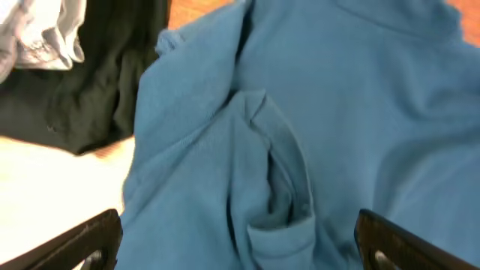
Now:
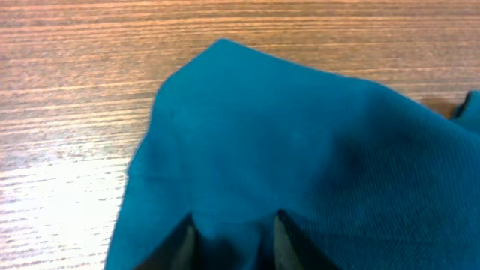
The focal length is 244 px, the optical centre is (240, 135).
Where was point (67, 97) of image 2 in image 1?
out of view
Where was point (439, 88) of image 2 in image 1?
out of view
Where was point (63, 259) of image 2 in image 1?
out of view
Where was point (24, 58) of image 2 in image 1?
out of view
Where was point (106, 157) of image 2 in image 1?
out of view
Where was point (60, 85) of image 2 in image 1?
out of view
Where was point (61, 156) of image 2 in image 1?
out of view
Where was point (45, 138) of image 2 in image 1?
out of view
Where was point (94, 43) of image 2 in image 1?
out of view
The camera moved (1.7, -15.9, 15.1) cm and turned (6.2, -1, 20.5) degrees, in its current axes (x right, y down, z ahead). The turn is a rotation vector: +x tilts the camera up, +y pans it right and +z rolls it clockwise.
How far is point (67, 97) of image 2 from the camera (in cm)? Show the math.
Match in image 1: out of view, so can't triangulate
Depth by eye ≈ 11.3 cm
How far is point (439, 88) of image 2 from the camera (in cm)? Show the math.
Match in image 1: out of view, so can't triangulate
Depth by eye ≈ 13.3 cm
